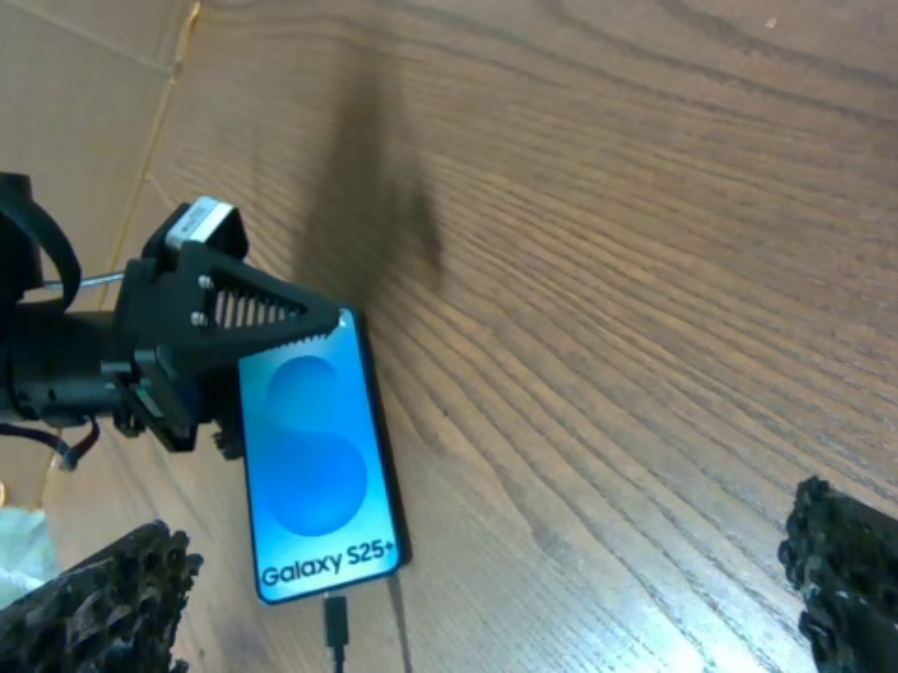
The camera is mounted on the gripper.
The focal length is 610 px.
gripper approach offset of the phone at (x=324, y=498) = 7in
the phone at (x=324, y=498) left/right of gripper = Left
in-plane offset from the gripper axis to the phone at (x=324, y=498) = 3in to the left, then 5in down
